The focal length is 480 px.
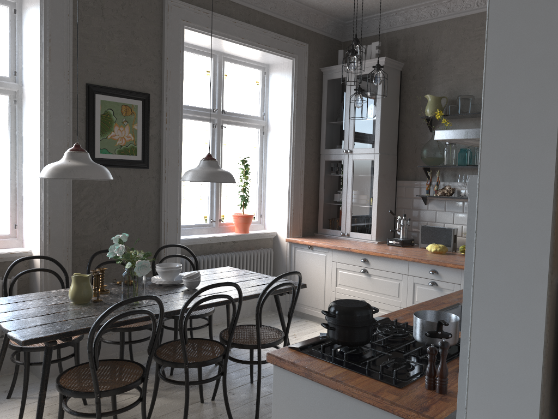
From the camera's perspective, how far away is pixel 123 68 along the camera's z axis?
3819mm

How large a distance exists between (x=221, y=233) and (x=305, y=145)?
53.6 inches

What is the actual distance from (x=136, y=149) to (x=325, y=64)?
2.58 m

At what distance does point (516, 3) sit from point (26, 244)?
3668 mm

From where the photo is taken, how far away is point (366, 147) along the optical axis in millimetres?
5082

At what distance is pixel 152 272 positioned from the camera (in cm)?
387

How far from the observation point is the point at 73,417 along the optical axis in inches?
116

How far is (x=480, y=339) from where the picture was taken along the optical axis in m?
1.18

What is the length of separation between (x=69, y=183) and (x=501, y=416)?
10.8ft

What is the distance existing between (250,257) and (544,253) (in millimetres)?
4190

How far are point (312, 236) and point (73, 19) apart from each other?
3.14m

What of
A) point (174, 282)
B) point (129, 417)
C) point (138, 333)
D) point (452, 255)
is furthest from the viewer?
point (452, 255)

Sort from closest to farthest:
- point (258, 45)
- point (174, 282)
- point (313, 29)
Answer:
point (174, 282) < point (258, 45) < point (313, 29)

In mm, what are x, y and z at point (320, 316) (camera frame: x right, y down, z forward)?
(209, 1102, 4965)

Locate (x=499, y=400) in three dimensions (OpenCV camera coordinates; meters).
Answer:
(0.47, 0.45, 1.15)

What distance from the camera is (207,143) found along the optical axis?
9.21m

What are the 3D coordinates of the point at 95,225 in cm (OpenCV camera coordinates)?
(-158, 12, 373)

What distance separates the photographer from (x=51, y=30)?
339cm

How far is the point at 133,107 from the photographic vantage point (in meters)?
3.89

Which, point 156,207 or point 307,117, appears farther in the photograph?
point 307,117

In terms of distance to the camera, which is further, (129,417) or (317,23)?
(317,23)

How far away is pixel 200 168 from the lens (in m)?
3.24

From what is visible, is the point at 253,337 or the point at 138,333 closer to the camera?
the point at 253,337
